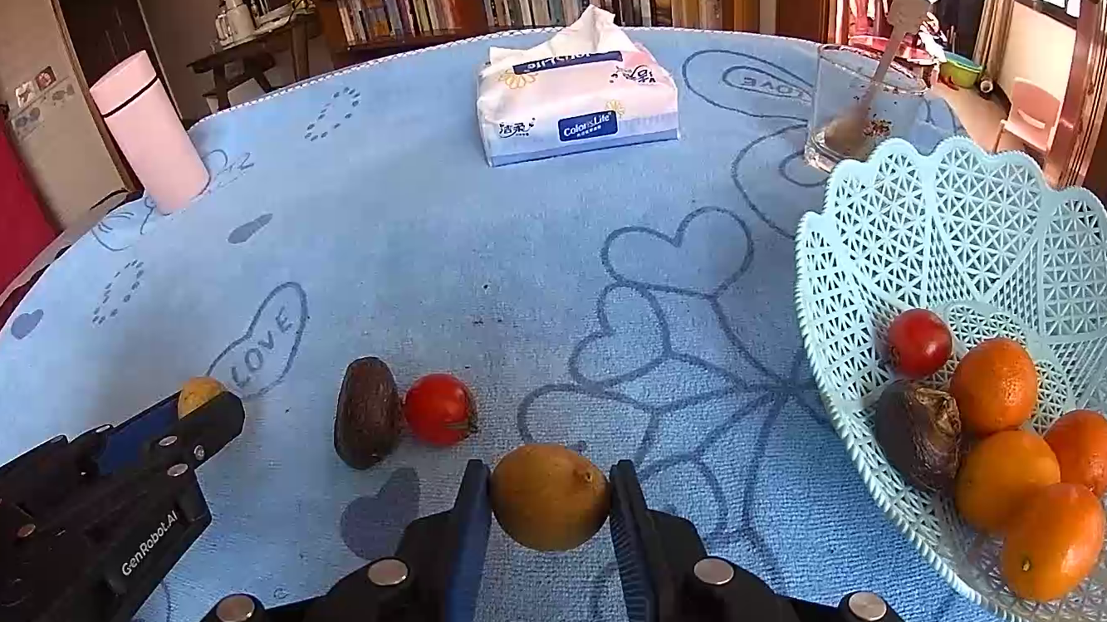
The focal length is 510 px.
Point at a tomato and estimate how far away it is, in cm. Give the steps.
Pixel: (438, 406)
Opposite edges: (425, 375), (453, 444)
Size in the image = sqrt((453 - 425)^2 + (444 - 375)^2) = 74 px
Actual size: about 2.6 cm
Depth = focal length * actual size / size in the image = 510 * 2.6 / 74 = 17.9 cm
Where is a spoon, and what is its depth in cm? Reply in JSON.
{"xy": [844, 136], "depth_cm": 24.8}
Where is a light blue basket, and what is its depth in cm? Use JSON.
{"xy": [964, 233], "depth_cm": 18.1}
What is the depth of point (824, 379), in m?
0.134
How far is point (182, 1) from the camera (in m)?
2.194
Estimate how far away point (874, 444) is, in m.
0.146
